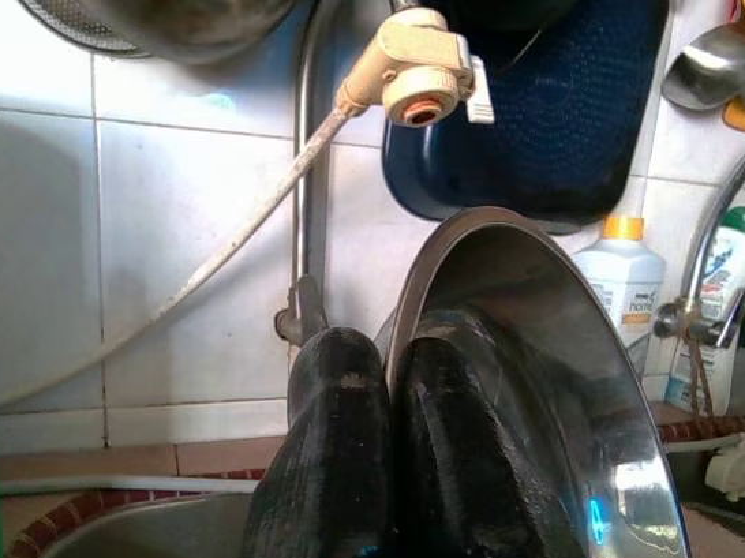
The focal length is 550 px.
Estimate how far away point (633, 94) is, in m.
0.520
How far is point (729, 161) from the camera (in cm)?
65.6
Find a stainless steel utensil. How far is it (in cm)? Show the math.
Position in the image: (712, 68)
Endpoints: (690, 42), (729, 100)
Apparent size = sqrt((729 - 690)^2 + (100 - 42)^2) = 70 px
Actual size ≈ 7.6 cm
Distance from the camera = focal length * actual size / apparent size = 550 * 7.6 / 70 = 59.7 cm
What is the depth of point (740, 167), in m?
0.587
